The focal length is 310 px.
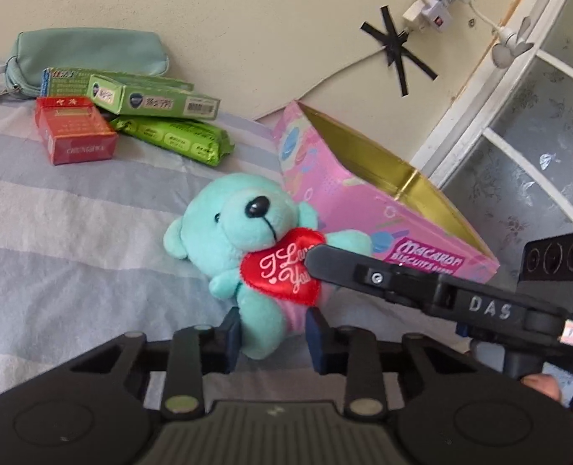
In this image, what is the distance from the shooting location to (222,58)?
425 millimetres

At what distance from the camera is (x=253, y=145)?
0.409m

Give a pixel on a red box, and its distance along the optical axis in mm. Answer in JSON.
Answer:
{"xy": [72, 133], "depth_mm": 184}

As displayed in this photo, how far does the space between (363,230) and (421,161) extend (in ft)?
1.726

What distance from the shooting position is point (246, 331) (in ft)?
0.458

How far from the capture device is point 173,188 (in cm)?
24.0

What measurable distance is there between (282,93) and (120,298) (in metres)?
0.460

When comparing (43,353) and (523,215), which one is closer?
(43,353)

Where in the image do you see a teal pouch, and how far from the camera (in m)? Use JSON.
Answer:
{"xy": [89, 54], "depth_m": 0.276}

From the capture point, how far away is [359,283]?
132mm

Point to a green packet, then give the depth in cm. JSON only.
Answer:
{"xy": [181, 140], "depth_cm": 26.8}

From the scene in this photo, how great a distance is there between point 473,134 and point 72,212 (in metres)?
0.790

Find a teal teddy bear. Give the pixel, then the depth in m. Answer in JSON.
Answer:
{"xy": [240, 232], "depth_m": 0.142}

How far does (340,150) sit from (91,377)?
558mm

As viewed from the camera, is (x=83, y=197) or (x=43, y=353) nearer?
(x=43, y=353)

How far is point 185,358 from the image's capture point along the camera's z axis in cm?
7.8

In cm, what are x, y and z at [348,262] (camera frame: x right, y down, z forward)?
(2.7, 1.3, 13.5)

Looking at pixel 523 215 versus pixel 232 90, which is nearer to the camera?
pixel 232 90

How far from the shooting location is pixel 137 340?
85 millimetres

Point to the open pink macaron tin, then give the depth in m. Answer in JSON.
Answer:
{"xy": [370, 198], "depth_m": 0.268}

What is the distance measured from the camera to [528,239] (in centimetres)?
51.8

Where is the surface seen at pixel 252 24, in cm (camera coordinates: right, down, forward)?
(-4.8, -31.8, 40.0)
